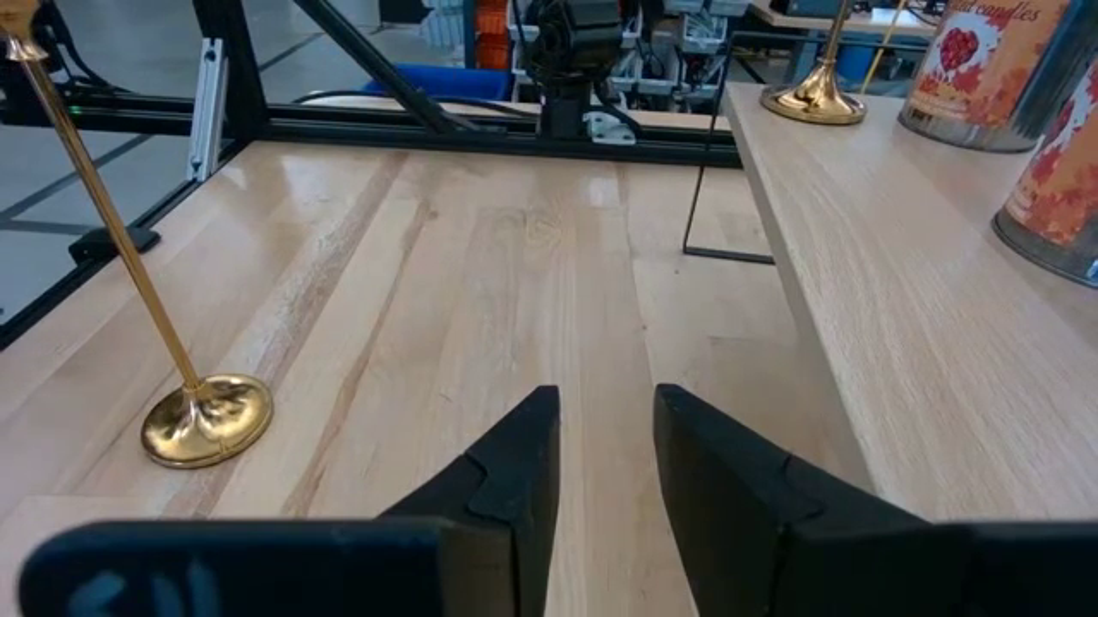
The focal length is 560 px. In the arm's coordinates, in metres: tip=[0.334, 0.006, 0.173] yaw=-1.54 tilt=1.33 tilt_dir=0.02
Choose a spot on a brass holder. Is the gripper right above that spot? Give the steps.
Brass holder: at (810, 101)
Where the gripper would land: below the image
Gap right in the image ≈ 0.151 m
Gap up in the image ≈ 0.281 m
Image right, in the arm's axes = (cos(yaw), sin(yaw)) = (cos(-1.54), sin(-1.54)) = (0.031, -1.000)
Image up, in the arm's axes = (-sin(yaw), cos(yaw)) = (1.000, 0.031)
Move = gap right * image right + gap up * image up = 0.151 * (0.031, -1.000) + 0.281 * (1.000, 0.031) = (0.286, -0.142) m
New position = tip + move = (0.334, 0.006) + (0.286, -0.142) = (0.620, -0.136) m
Length of the move = sqrt(0.286^2 + (-0.142)^2) = 0.319 m
Lined up (within 0.02 m)? 0.319 >= 0.02, so no
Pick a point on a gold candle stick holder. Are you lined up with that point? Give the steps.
Gold candle stick holder: at (208, 420)
Where the gripper would land: below the image
Gap right in the image ≈ -0.195 m
Gap up in the image ≈ 0.137 m
Image right, in the arm's axes = (cos(yaw), sin(yaw)) = (cos(-1.54), sin(-1.54)) = (0.031, -1.000)
Image up, in the arm's axes = (-sin(yaw), cos(yaw)) = (1.000, 0.031)
Move = gap right * image right + gap up * image up = -0.195 * (0.031, -1.000) + 0.137 * (1.000, 0.031) = (0.131, 0.199) m
New position = tip + move = (0.334, 0.006) + (0.131, 0.199) = (0.465, 0.205) m
Length of the move = sqrt(0.131^2 + 0.199^2) = 0.238 m
Lined up (within 0.02 m)? 0.238 >= 0.02, so no
